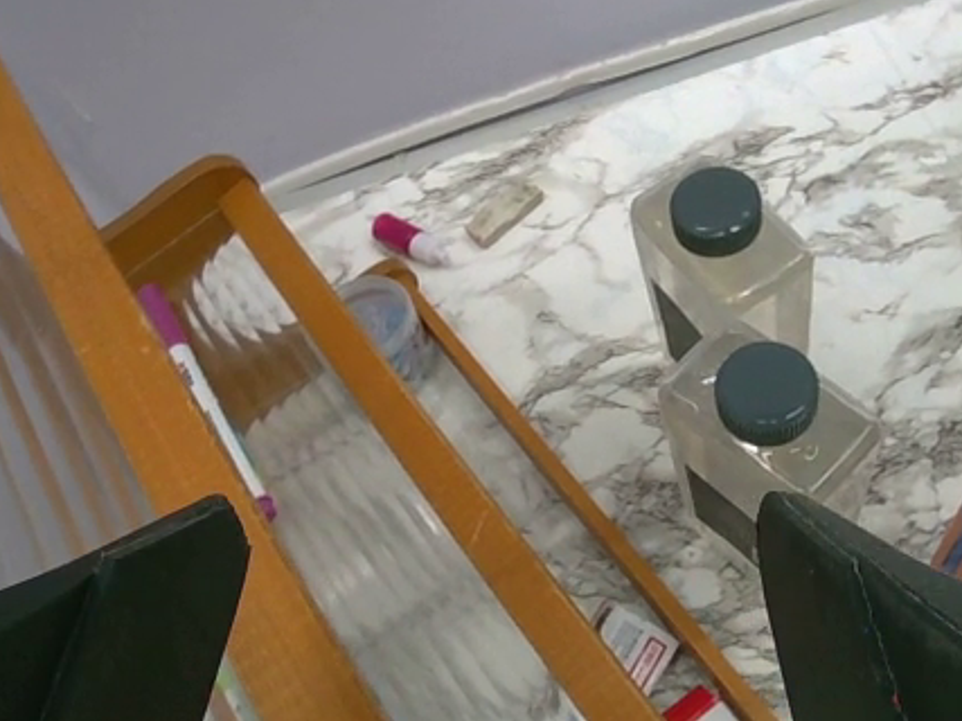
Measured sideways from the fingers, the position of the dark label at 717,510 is 9 centimeters to the right.
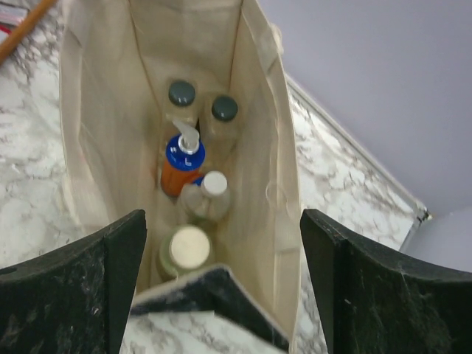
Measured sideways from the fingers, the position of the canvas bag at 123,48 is 12 centimeters to the left.
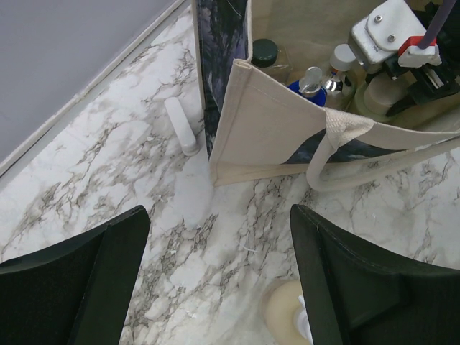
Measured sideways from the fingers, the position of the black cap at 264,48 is 5 centimeters to the right.
